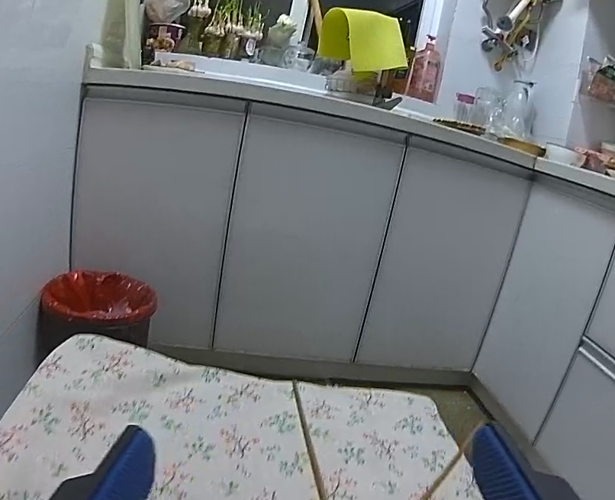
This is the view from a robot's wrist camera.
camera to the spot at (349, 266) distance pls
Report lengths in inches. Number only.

47.5

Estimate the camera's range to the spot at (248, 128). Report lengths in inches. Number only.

41.9

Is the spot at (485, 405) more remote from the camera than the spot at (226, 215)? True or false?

true

